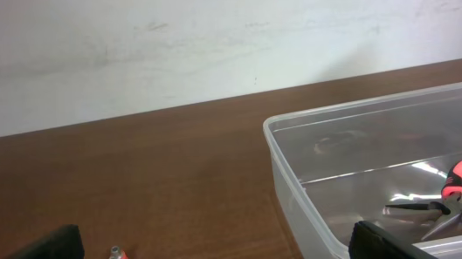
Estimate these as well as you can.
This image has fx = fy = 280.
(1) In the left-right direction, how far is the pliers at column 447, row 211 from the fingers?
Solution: For the pliers at column 447, row 211: 22.9 cm right.
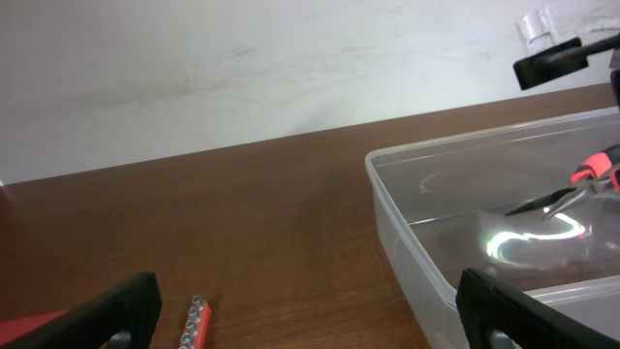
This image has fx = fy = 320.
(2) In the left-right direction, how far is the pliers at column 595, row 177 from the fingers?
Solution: For the pliers at column 595, row 177: 24.4 cm right.
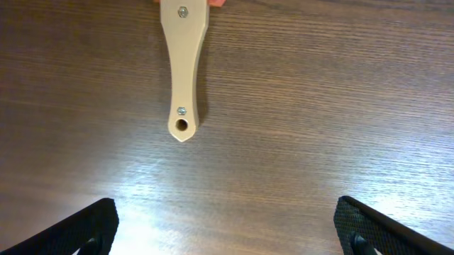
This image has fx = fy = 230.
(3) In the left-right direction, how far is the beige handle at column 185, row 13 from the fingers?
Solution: For the beige handle at column 185, row 13: 3.0 cm left.
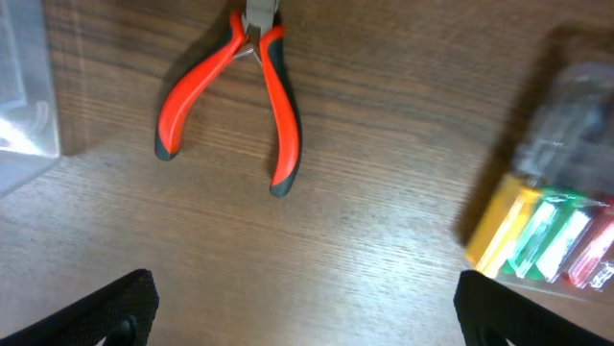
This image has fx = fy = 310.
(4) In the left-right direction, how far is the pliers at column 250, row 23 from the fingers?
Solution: For the pliers at column 250, row 23: 2.4 cm left.
